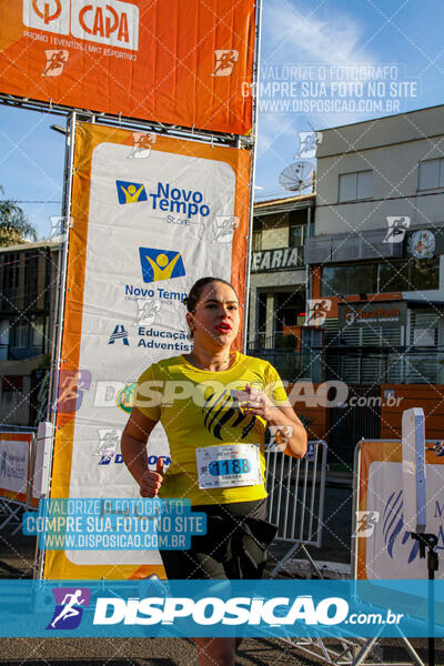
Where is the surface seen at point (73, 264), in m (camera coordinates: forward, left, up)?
(5.10, 1.16, 0.54)

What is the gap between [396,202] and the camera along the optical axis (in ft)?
85.7

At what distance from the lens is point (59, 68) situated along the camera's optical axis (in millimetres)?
5059

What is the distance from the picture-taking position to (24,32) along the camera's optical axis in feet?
16.2

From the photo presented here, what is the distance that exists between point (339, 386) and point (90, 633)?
15.8m

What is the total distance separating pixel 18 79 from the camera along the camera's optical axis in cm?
494

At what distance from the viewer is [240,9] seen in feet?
18.6

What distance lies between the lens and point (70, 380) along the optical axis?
5.04 metres

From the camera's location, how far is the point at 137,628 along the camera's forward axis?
4.55 metres

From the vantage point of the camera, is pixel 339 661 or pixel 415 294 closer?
pixel 339 661

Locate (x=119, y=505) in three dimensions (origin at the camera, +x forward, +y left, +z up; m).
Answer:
(5.17, 0.82, -1.37)

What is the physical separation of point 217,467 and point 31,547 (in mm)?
5243

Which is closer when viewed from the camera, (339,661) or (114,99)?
(339,661)

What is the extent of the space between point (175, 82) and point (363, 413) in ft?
46.3

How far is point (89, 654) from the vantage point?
4.08m

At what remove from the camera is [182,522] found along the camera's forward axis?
271 cm

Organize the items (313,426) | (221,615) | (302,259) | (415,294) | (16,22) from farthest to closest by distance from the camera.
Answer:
(302,259)
(415,294)
(313,426)
(16,22)
(221,615)

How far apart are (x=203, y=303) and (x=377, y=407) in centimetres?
1580

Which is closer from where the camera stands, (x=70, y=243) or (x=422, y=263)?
(x=70, y=243)

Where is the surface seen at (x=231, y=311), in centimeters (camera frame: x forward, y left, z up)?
(303, -4, 10)

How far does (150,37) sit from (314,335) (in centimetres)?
1903

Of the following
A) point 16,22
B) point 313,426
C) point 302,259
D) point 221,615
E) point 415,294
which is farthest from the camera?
point 302,259

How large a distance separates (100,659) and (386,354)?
16034 mm
